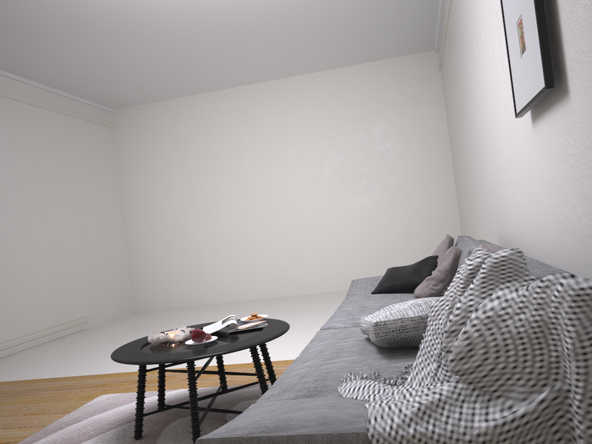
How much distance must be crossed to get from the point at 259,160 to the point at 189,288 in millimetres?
2260

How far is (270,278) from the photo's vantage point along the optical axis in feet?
25.1

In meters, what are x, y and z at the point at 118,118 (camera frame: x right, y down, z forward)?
(-3.13, -1.65, 8.10)

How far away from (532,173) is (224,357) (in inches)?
111

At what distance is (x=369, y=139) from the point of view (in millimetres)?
7349

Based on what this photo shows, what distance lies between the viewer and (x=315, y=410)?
1.30m

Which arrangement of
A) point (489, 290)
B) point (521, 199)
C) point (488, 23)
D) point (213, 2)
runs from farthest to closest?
point (213, 2) > point (488, 23) > point (521, 199) > point (489, 290)

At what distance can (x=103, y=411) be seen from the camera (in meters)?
3.09

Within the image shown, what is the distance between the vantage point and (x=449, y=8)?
4.98m

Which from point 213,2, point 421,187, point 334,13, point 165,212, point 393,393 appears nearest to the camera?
point 393,393

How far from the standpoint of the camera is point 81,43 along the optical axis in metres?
5.43

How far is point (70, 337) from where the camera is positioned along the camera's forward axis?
20.6 feet

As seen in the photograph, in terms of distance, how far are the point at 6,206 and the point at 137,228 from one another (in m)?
2.41

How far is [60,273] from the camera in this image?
6515mm

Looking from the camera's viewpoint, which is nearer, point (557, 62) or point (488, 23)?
point (557, 62)

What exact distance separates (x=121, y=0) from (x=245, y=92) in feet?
10.4

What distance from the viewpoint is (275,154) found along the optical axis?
7.62 meters

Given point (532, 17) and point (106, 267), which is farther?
point (106, 267)

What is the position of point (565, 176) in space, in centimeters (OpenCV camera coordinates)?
(96, -18, 198)

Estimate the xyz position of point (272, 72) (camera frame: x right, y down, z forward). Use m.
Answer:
(-0.63, -2.12, 7.24)

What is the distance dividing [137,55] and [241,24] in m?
1.40

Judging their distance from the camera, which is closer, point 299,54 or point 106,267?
point 299,54

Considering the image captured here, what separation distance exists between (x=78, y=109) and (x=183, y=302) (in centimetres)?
320
